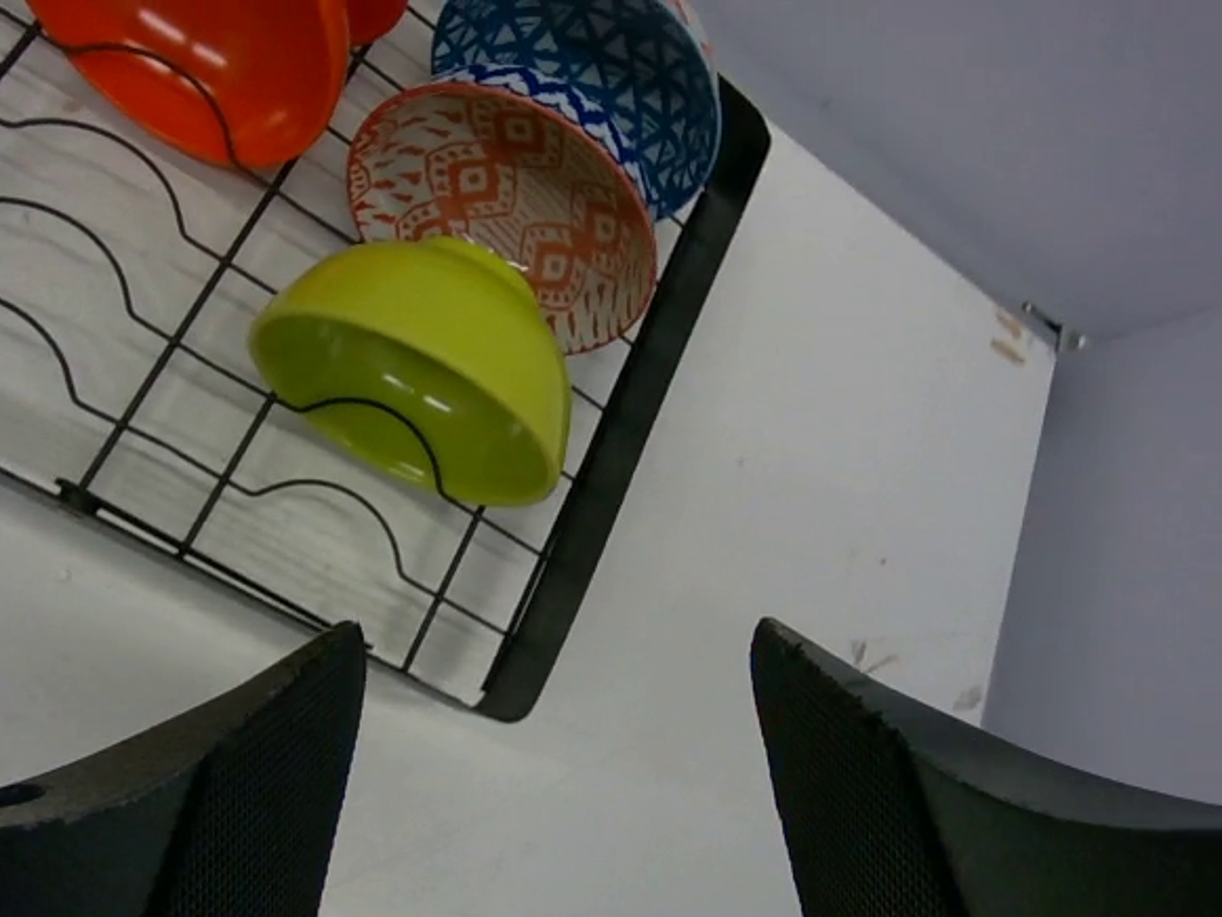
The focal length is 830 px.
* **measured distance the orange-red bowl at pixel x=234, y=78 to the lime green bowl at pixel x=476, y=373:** 0.146 metres
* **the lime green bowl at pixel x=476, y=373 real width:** 0.094 metres
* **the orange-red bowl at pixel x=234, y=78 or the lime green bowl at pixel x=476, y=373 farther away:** the orange-red bowl
